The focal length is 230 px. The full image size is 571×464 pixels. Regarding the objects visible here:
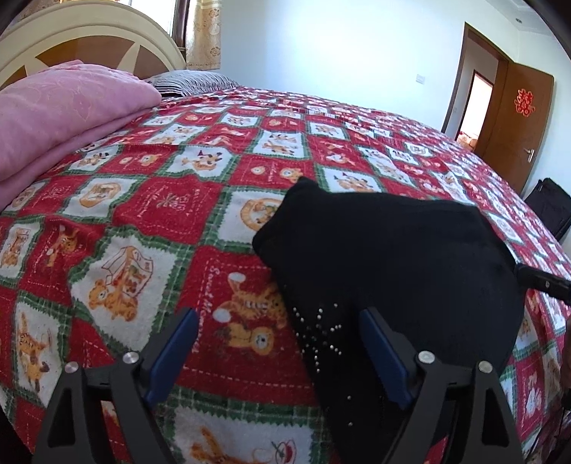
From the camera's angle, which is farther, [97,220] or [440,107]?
[440,107]

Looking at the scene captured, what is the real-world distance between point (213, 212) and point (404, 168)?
15.54 inches

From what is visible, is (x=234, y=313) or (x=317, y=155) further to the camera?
(x=317, y=155)

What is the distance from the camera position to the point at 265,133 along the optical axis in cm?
40.9

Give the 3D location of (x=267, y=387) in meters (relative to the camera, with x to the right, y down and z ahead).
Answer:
(-0.009, 0.080, 0.102)

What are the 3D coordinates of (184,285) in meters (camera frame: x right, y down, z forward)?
(-0.065, 0.034, 0.136)

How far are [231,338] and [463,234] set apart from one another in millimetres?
205

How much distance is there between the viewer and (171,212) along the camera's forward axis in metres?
0.19

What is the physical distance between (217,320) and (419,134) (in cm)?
107.5

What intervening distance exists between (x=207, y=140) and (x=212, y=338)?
0.33m

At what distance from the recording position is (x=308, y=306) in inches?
4.14

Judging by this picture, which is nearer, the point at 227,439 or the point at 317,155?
the point at 227,439

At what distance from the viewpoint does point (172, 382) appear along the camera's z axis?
68mm

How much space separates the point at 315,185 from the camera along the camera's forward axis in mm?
141

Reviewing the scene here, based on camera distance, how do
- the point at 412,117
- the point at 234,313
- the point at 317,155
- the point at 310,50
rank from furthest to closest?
the point at 412,117 → the point at 310,50 → the point at 317,155 → the point at 234,313

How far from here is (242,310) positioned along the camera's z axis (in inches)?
5.13

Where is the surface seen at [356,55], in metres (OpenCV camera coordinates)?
(0.670, -1.660, 1.641)

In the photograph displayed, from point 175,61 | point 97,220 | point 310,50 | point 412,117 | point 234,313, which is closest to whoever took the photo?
point 234,313

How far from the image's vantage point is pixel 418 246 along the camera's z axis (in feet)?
0.44

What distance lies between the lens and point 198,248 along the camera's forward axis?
0.16 metres

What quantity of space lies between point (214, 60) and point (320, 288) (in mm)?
1833

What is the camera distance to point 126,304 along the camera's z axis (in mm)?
117
